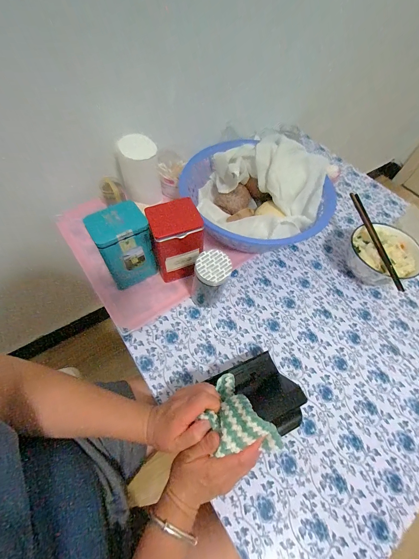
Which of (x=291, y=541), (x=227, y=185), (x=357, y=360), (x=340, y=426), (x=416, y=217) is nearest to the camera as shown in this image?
(x=291, y=541)

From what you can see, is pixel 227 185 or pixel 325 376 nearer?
pixel 325 376

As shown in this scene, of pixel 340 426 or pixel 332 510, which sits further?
pixel 340 426

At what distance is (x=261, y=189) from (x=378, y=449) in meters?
0.504

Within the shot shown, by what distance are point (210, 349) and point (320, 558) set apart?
0.292 meters

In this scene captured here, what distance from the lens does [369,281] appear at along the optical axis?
0.487 metres

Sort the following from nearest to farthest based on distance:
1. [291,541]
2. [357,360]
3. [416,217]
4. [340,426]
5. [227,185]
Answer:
[291,541]
[340,426]
[357,360]
[227,185]
[416,217]

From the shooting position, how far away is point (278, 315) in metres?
0.470

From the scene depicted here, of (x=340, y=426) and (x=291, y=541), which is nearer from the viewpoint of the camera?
(x=291, y=541)

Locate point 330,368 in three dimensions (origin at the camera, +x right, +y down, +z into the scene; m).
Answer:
(0.210, 0.155, 0.428)

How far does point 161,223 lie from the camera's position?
39.2 cm

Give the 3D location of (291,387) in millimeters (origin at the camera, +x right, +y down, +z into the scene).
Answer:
(124, 163, 373)

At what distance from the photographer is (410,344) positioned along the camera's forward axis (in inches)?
18.13

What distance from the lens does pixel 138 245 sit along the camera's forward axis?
1.321 ft

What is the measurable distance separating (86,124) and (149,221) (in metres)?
0.224

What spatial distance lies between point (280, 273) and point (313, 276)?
72 mm

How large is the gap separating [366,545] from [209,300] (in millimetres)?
395

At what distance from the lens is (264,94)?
0.645 meters

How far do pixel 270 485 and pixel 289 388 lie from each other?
129mm

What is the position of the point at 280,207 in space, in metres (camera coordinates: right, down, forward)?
(0.155, -0.158, 0.538)

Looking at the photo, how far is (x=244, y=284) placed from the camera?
49.8 cm

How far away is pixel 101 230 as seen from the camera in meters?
0.367

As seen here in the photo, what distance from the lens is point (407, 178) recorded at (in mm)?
1637
